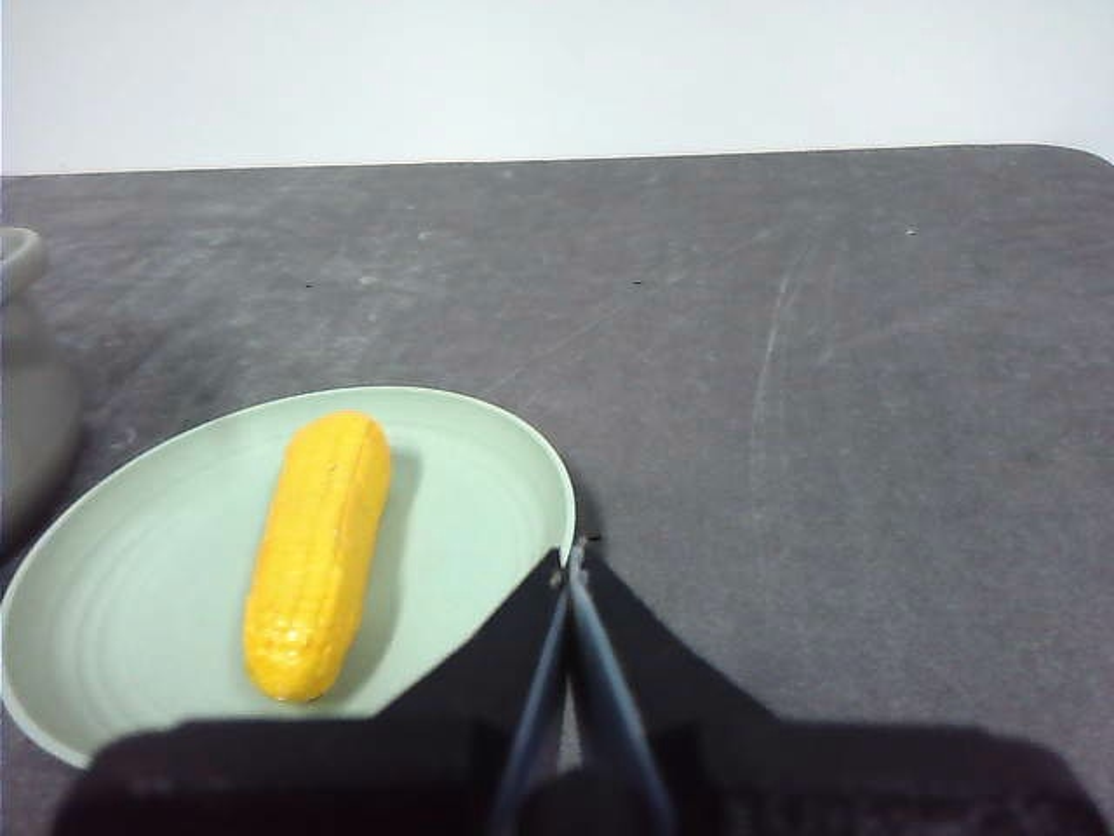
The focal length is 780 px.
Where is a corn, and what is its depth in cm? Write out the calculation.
Pixel: (317, 549)
Edges: (260, 542), (372, 568)
Span in pixels = √((372 - 260)² + (568 - 542)²) = 115 px
Physical span ≈ 3.8 cm
Distance = focal length · physical span / span in pixels = 780 · 3.8 / 115 = 25.8 cm
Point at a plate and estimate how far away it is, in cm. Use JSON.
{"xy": [489, 490], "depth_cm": 32.9}
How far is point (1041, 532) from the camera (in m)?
0.298
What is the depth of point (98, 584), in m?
0.294
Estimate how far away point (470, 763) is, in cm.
5.6
